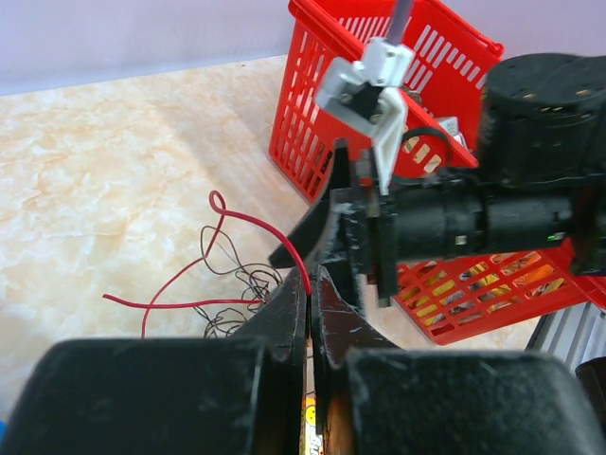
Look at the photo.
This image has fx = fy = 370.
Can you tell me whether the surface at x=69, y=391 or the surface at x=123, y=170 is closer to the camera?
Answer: The surface at x=69, y=391
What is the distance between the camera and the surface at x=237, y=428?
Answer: Approx. 31 millimeters
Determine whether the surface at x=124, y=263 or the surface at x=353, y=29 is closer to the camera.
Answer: The surface at x=124, y=263
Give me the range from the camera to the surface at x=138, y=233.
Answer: Approx. 430 millimeters
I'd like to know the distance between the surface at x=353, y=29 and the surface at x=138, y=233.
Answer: Approx. 390 millimeters
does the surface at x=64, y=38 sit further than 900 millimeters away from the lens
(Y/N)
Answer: N
